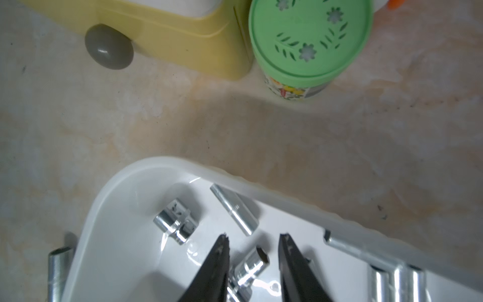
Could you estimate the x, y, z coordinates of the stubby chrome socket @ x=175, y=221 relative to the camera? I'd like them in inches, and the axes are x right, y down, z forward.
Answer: [-2.4, 2.2, 5.5]
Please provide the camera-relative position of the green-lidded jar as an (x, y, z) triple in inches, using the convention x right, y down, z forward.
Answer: [1.3, -2.2, 3.7]
